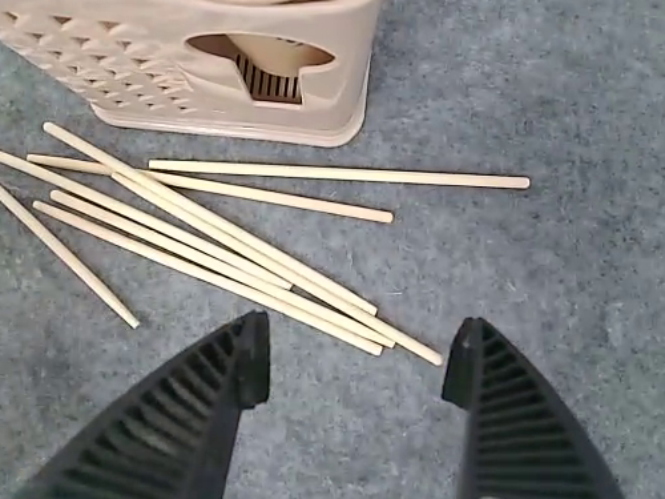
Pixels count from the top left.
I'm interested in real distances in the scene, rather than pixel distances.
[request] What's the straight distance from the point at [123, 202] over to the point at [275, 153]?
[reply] Around 3.3 inches.
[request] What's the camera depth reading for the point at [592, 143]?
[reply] Around 12.3 inches.
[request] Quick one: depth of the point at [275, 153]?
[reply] Around 12.3 inches.
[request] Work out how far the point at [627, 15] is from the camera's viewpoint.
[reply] Around 12.5 inches.
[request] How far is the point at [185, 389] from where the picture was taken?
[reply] Around 4.1 inches.
